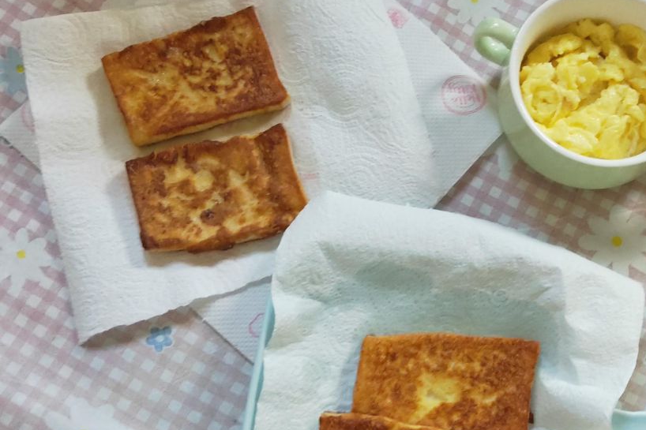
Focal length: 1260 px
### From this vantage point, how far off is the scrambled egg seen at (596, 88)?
About 0.738 m

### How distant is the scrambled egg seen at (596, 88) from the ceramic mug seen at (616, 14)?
About 0.047 m

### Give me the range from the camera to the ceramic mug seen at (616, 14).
About 0.745 m

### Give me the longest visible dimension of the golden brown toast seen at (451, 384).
About 0.101 m

